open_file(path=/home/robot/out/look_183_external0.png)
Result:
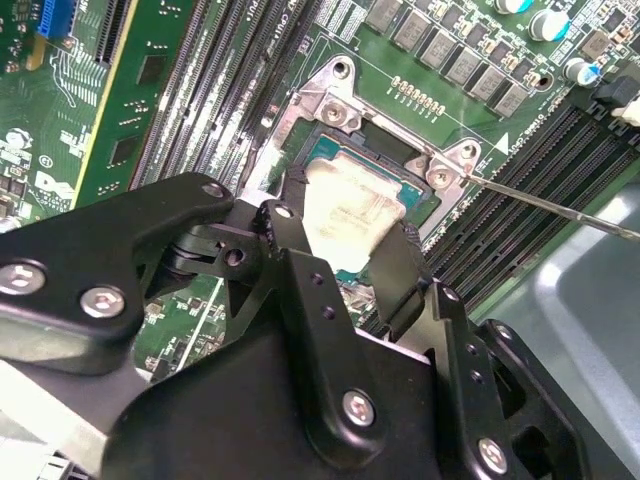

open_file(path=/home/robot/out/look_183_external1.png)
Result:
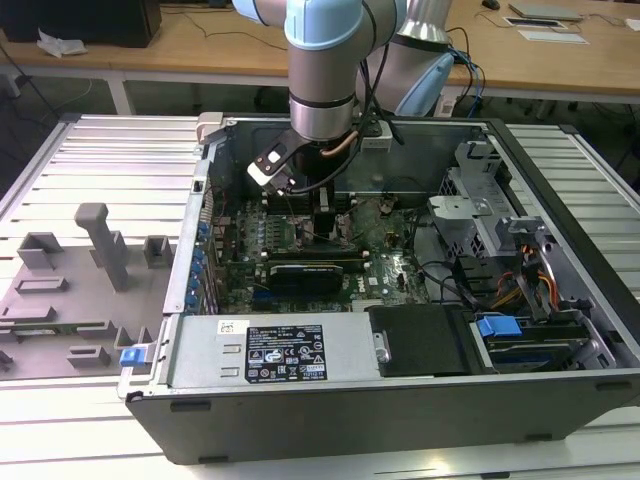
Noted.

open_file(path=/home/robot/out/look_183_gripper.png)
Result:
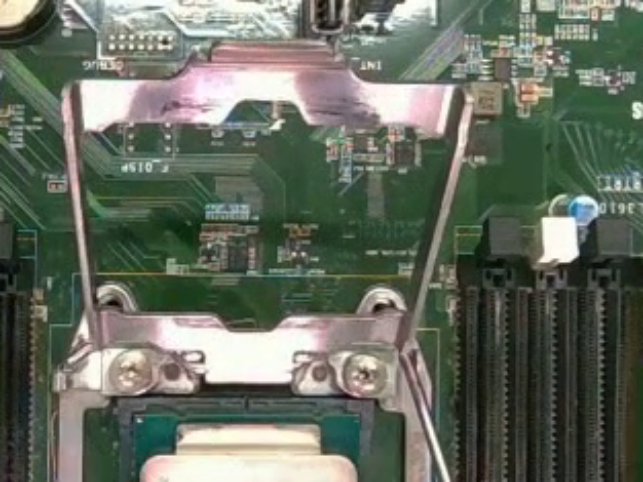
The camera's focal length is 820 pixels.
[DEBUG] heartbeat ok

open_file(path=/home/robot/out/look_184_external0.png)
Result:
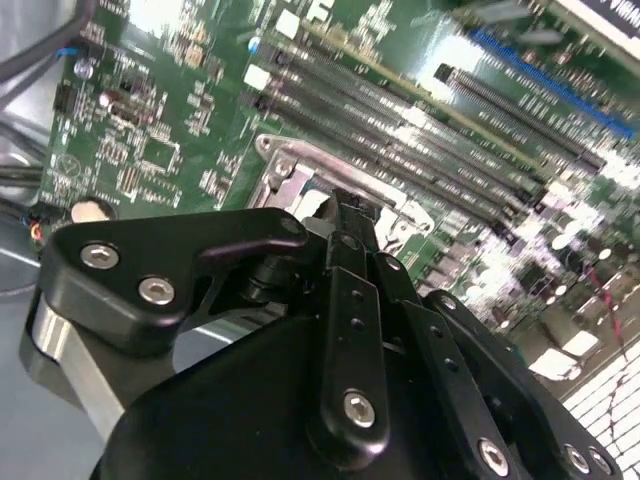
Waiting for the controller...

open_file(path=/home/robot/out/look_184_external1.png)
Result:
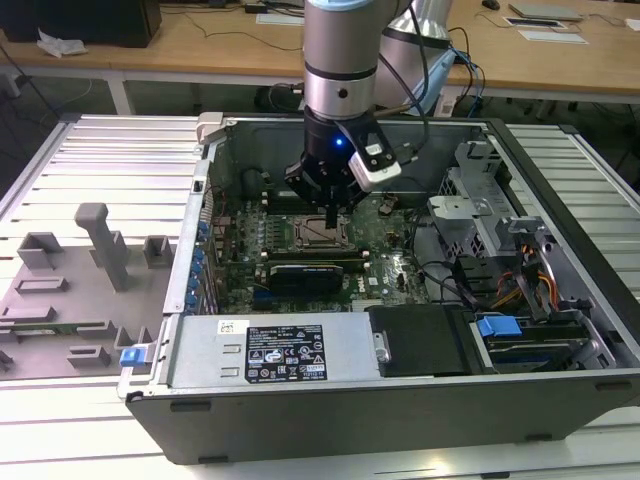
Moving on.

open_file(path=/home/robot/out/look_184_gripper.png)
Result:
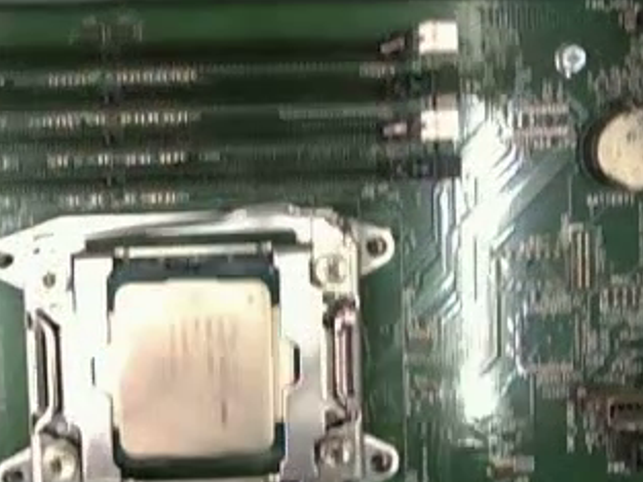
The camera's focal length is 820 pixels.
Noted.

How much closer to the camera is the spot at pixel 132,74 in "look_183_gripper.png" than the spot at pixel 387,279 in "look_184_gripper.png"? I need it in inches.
1.9
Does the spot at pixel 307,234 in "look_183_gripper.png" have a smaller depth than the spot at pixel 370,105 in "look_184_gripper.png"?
yes
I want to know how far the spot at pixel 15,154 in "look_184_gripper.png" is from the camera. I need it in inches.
7.6
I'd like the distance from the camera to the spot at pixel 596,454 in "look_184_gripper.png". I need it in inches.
8.9
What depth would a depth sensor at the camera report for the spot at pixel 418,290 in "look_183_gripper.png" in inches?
6.8
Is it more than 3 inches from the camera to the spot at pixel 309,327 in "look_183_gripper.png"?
yes
